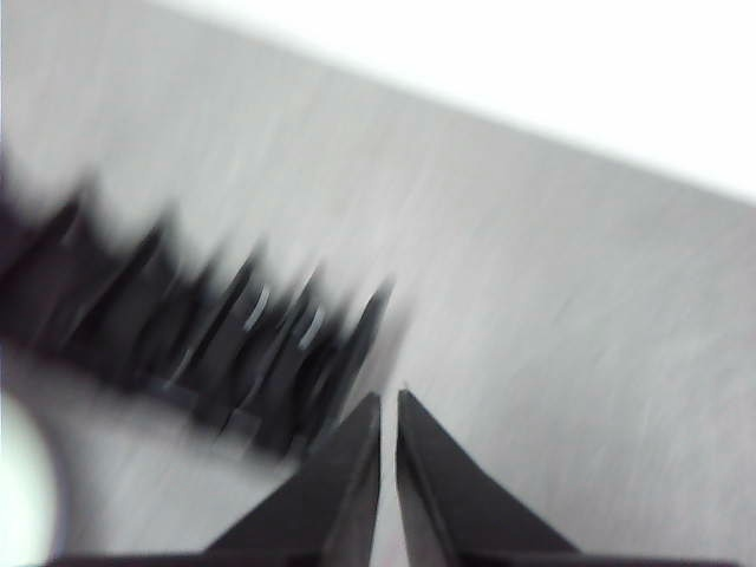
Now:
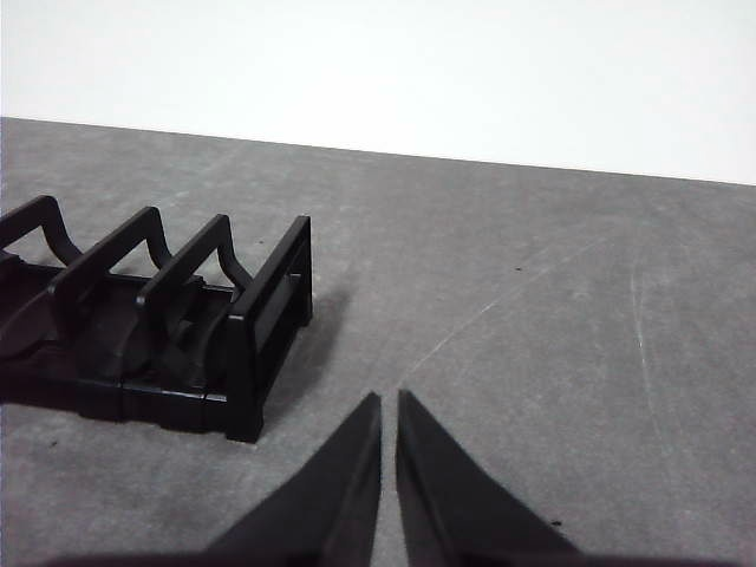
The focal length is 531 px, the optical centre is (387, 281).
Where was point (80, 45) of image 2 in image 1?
out of view
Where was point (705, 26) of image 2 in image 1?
out of view
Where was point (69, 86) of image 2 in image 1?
out of view
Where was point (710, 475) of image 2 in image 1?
out of view
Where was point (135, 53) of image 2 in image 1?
out of view
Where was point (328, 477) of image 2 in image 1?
on the gripper
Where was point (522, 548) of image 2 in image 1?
on the gripper
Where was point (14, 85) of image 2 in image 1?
out of view
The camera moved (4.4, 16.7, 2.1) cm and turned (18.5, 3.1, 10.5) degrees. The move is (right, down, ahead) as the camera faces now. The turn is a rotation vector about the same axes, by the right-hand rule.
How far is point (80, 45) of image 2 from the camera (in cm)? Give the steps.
Same point in image 1: out of view, so can't triangulate
Depth ~ 70.3 cm
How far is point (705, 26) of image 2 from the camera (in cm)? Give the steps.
Same point in image 1: out of view, so can't triangulate
Depth ~ 61.3 cm
